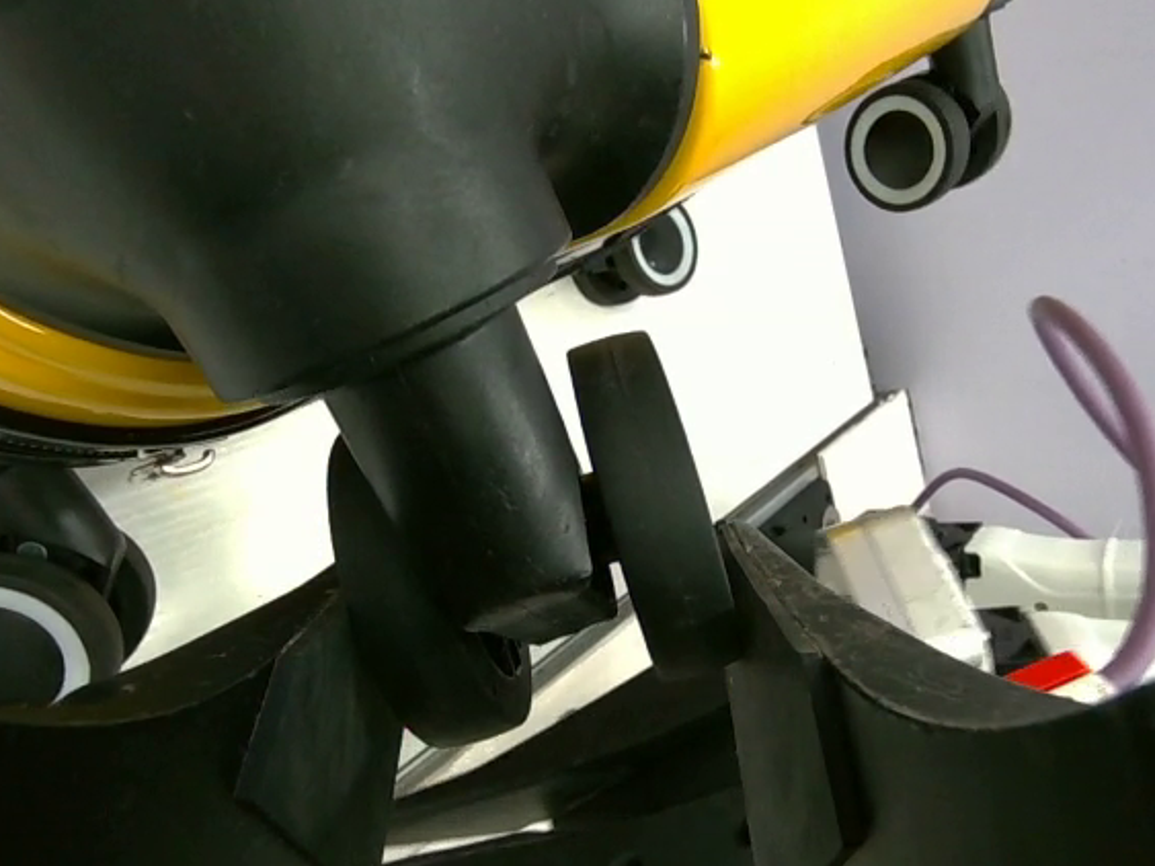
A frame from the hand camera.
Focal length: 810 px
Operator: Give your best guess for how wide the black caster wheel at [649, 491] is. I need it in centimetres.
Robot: Approx. 1.3 centimetres.
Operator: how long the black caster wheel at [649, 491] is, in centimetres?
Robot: Approx. 5.1 centimetres.
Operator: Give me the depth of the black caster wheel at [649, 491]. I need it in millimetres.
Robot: Approx. 109 millimetres.
